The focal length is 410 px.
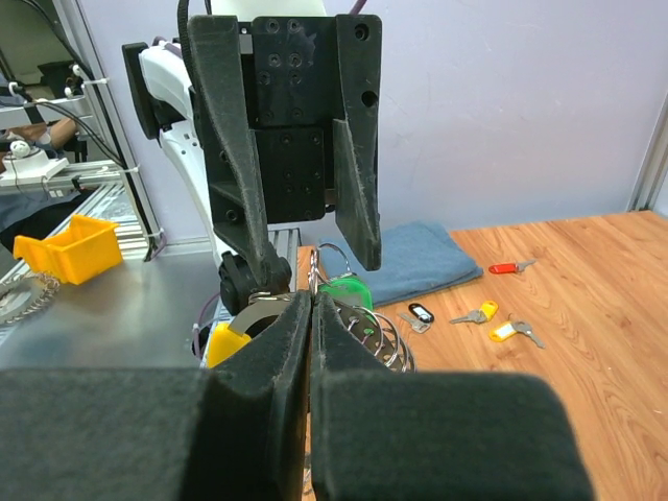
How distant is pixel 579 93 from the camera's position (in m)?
0.73

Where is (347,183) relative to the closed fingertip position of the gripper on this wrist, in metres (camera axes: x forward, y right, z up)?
(0.034, 0.014, 0.049)

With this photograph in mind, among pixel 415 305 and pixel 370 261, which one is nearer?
pixel 370 261

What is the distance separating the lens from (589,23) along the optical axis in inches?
26.60

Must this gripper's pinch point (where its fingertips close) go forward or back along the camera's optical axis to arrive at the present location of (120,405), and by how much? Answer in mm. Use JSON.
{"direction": "back", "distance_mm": 117}

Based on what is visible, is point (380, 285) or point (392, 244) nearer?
point (380, 285)

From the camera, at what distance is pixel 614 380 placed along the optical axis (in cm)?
48.5

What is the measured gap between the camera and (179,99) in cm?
43.7

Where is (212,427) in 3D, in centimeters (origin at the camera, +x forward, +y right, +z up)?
(3.6, -1.0, -1.6)

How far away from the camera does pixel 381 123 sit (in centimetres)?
75.2

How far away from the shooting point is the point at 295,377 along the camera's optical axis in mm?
75

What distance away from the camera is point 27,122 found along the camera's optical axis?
67.7 centimetres

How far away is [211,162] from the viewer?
200mm

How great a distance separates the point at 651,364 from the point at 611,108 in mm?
495

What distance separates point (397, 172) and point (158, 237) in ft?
1.66

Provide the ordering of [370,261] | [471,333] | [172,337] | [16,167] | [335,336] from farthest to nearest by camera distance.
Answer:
[16,167]
[172,337]
[471,333]
[370,261]
[335,336]

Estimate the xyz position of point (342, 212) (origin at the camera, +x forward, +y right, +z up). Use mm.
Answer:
(201, 6, 17)

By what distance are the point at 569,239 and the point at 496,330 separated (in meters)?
0.30

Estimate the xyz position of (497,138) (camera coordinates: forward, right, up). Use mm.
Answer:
(774, 319, 210)

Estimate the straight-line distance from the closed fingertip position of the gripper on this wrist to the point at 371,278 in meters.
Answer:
0.53

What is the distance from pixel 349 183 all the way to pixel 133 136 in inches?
27.17

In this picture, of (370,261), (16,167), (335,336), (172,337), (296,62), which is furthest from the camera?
(16,167)

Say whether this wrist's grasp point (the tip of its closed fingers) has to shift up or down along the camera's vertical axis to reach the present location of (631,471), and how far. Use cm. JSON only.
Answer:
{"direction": "down", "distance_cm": 20.1}

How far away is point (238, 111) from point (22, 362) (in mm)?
640

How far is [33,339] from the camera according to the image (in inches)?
25.08

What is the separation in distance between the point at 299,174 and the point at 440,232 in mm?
592

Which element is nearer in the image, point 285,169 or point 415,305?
point 285,169
